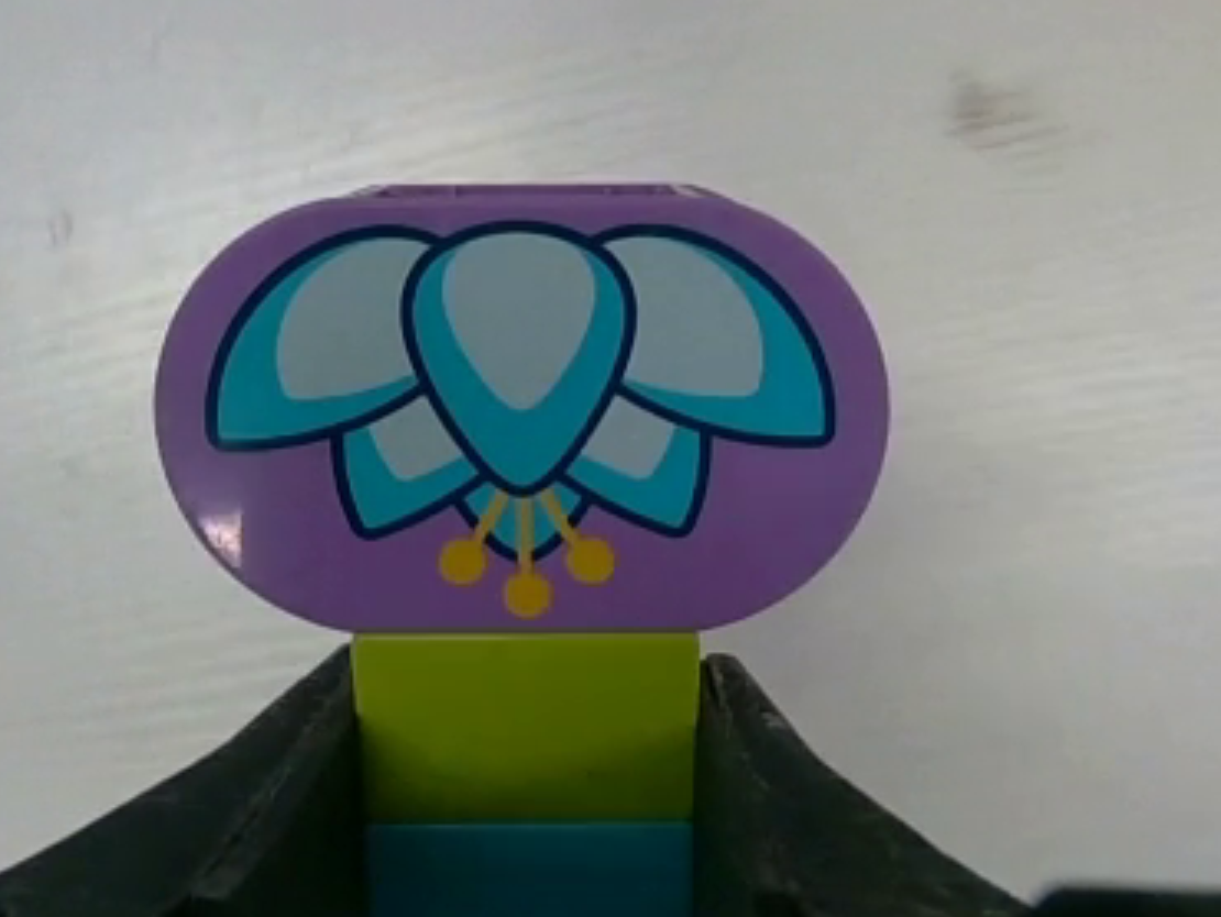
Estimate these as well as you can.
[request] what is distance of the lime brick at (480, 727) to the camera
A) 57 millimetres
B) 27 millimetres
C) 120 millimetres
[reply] C) 120 millimetres
